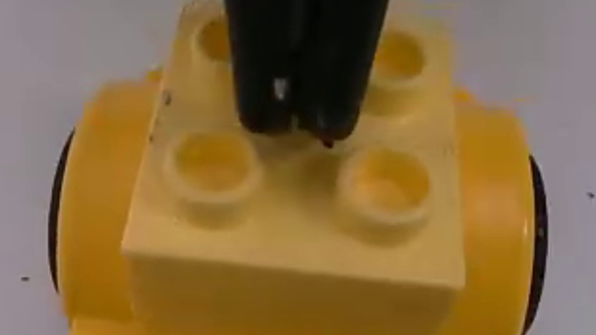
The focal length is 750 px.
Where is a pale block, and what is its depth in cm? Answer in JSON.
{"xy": [293, 297], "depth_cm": 7.3}
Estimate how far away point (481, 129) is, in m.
0.091
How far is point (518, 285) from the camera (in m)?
0.086
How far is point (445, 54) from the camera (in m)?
0.079
